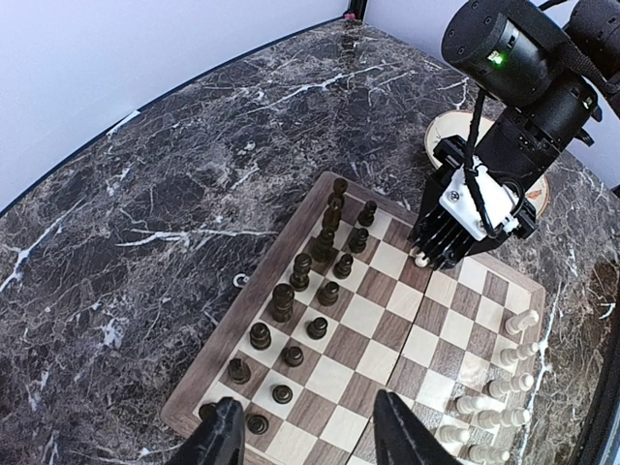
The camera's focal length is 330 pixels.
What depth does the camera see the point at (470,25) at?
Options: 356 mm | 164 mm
164 mm
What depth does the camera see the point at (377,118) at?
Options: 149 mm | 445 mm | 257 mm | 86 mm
445 mm
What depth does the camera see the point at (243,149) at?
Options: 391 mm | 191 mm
391 mm
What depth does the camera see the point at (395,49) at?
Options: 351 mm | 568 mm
568 mm
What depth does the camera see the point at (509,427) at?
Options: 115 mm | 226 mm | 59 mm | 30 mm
226 mm
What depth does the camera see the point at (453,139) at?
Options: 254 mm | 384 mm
254 mm
